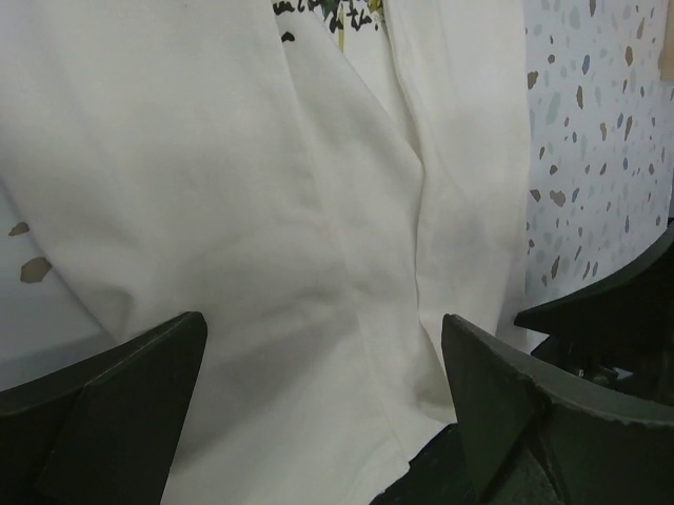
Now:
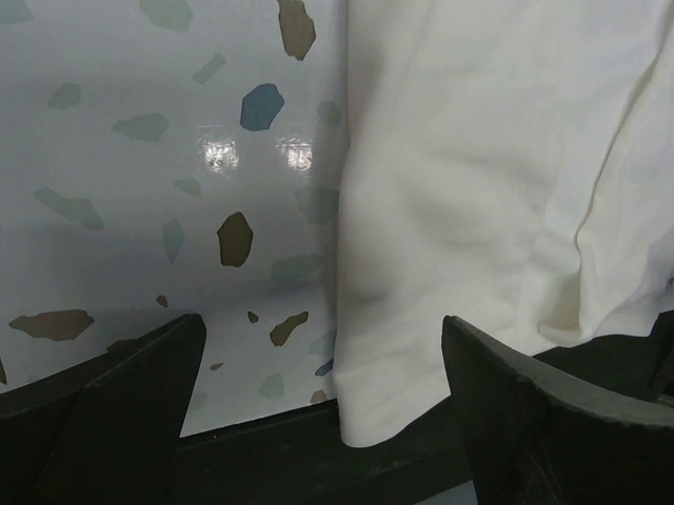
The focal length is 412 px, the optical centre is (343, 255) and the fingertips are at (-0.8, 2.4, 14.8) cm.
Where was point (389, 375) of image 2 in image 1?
out of view
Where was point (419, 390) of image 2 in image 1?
out of view
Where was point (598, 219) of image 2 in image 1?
[430, 297]
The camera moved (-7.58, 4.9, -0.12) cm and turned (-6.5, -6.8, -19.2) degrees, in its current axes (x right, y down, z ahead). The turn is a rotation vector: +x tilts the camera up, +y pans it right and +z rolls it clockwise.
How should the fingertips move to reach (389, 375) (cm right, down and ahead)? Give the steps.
Match in image 1: out of view, so can't triangulate
Estimated depth ≈ 20.8 cm
Right of the camera = (x - centre x) × depth / focal length = (389 - 343) × 20.8 / 412 = 2.3 cm
Down from the camera = (y - centre y) × depth / focal length = (375 - 255) × 20.8 / 412 = 6.1 cm
Offset = (right, down, depth) - fingertips = (2.3, 6.1, 20.8) - (-0.8, 2.4, 14.8) = (3.1, 3.7, 6.0) cm
Would the fingertips close on that exact spot? no
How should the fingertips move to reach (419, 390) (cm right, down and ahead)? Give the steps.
Match in image 1: out of view, so can't triangulate
Estimated depth ≈ 21.2 cm
Right of the camera = (x - centre x) × depth / focal length = (419 - 343) × 21.2 / 412 = 3.9 cm
Down from the camera = (y - centre y) × depth / focal length = (390 - 255) × 21.2 / 412 = 6.9 cm
Offset = (right, down, depth) - fingertips = (3.9, 6.9, 21.2) - (-0.8, 2.4, 14.8) = (4.7, 4.5, 6.4) cm
Would the fingertips close on that exact spot? no
